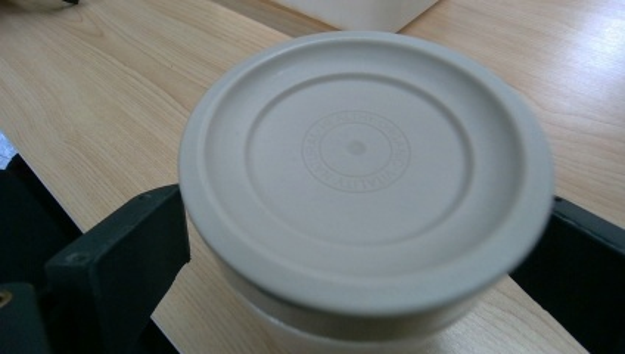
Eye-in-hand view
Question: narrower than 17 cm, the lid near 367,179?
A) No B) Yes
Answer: B)

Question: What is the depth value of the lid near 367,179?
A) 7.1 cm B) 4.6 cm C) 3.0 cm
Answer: A)

